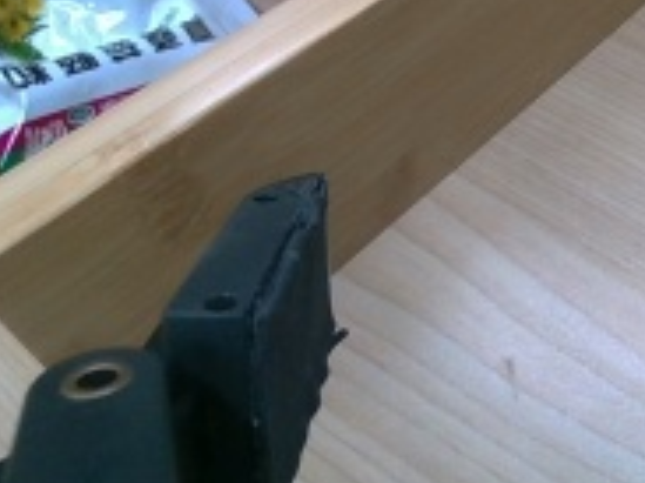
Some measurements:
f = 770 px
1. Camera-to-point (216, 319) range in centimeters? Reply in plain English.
About 7.1 cm from the camera.
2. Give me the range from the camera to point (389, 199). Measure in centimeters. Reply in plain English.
19.1 cm.
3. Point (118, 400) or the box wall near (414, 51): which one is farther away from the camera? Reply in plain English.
The more distant is the box wall near (414, 51).
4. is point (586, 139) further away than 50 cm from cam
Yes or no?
no
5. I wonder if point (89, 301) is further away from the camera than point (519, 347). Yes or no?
no
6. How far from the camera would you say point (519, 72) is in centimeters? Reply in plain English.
19.8 cm from the camera.
